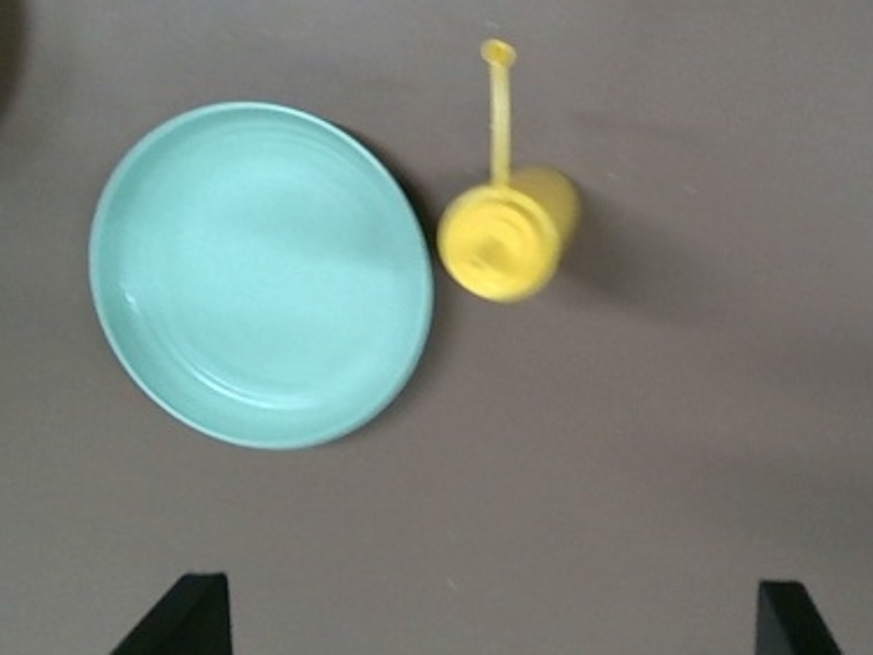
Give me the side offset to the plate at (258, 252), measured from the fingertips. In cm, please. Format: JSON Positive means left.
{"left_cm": 16.2}
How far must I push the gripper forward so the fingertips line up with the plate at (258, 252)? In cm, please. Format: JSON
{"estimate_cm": 36.7}
